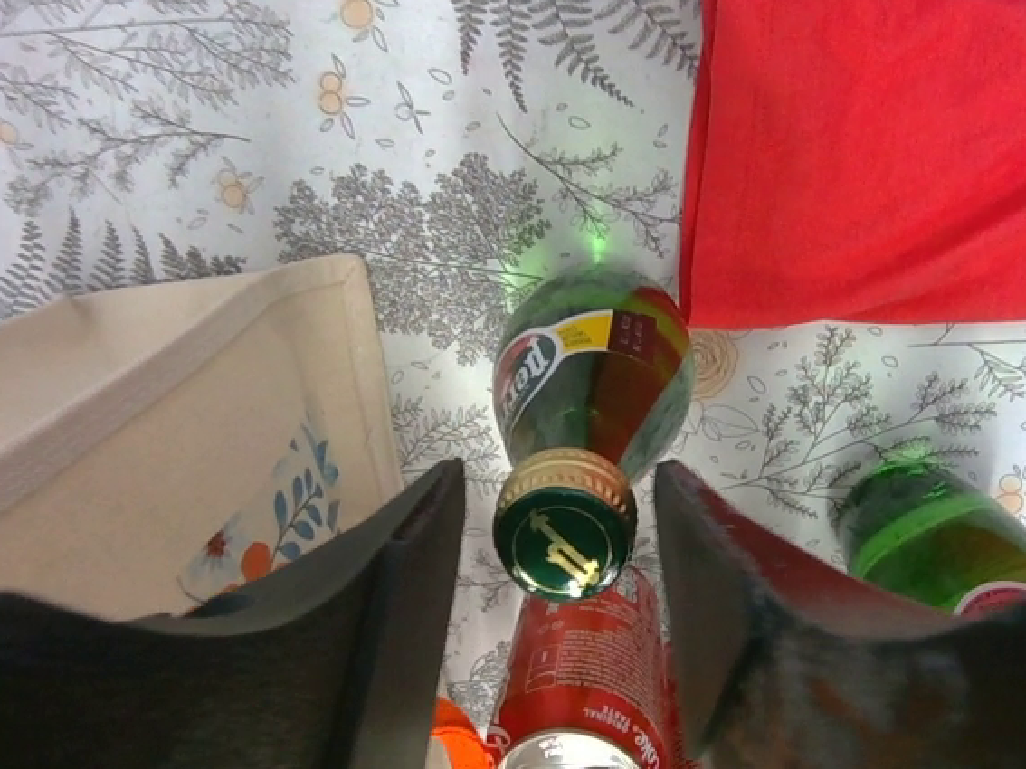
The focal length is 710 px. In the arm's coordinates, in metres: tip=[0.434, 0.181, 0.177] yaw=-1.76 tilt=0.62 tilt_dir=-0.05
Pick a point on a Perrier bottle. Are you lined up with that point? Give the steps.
Perrier bottle: at (594, 366)
Going straight down, the gripper lands at: (558, 471)
Gap right in the image ≈ 0.005 m
Gap up in the image ≈ 0.012 m
Image right, in the arm's axes = (cos(yaw), sin(yaw)) = (cos(-1.76), sin(-1.76)) = (-0.188, -0.982)
Image up, in the arm's axes = (-sin(yaw), cos(yaw)) = (0.982, -0.188)
Move = gap right × image right + gap up × image up = 0.005 × (-0.188, -0.982) + 0.012 × (0.982, -0.188) = (0.011, -0.007) m
Goal = tip + move = (0.434, 0.181) + (0.011, -0.007) = (0.445, 0.174) m
Length of the move = √(0.011² + (-0.007)²) = 0.013 m
Lined up (within 0.02 m)? 0.013 < 0.02, so yes
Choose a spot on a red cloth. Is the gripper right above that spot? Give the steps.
Red cloth: at (911, 143)
Going straight down, the gripper lands at: (558, 471)
Gap right in the image ≈ 0.118 m
Gap up in the image ≈ 0.077 m
Image right, in the arm's axes = (cos(yaw), sin(yaw)) = (cos(-1.76), sin(-1.76)) = (-0.188, -0.982)
Image up, in the arm's axes = (-sin(yaw), cos(yaw)) = (0.982, -0.188)
Move = gap right × image right + gap up × image up = 0.118 × (-0.188, -0.982) + 0.077 × (0.982, -0.188) = (0.053, -0.130) m
Goal = tip + move = (0.434, 0.181) + (0.053, -0.130) = (0.487, 0.051) m
Length of the move = √(0.053² + (-0.130)²) = 0.140 m
Lined up (within 0.02 m)? 0.140 ≥ 0.02, so no
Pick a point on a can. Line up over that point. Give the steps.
Can: at (578, 726)
Going straight down, the gripper lands at: (558, 471)
Gap right in the image ≈ 0.000 m
Gap up in the image ≈ -0.114 m
Image right, in the arm's axes = (cos(yaw), sin(yaw)) = (cos(-1.76), sin(-1.76)) = (-0.188, -0.982)
Image up, in the arm's axes = (-sin(yaw), cos(yaw)) = (0.982, -0.188)
Move = gap right × image right + gap up × image up = 0.000 × (-0.188, -0.982) + (-0.114) × (0.982, -0.188) = (-0.112, 0.021) m
Goal = tip + move = (0.434, 0.181) + (-0.112, 0.021) = (0.322, 0.202) m
Length of the move = √((-0.112)² + 0.021²) = 0.114 m
Already lined up (within 0.02 m)? 0.114 ≥ 0.02, so no
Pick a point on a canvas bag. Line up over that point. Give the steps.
Canvas bag: at (180, 436)
Going straight down, the gripper lands at: (558, 471)
Gap right in the image ≈ -0.112 m
Gap up in the image ≈ -0.009 m (measured parallel to the ground, though from here the point appears above the landing spot)
Image right, in the arm's axes = (cos(yaw), sin(yaw)) = (cos(-1.76), sin(-1.76)) = (-0.188, -0.982)
Image up, in the arm's axes = (-sin(yaw), cos(yaw)) = (0.982, -0.188)
Move = gap right × image right + gap up × image up = -0.112 × (-0.188, -0.982) + (-0.009) × (0.982, -0.188) = (0.012, 0.112) m
Goal = tip + move = (0.434, 0.181) + (0.012, 0.112) = (0.446, 0.293) m
Length of the move = √(0.012² + 0.112²) = 0.113 m
Already lined up (within 0.02 m)? 0.113 ≥ 0.02, so no
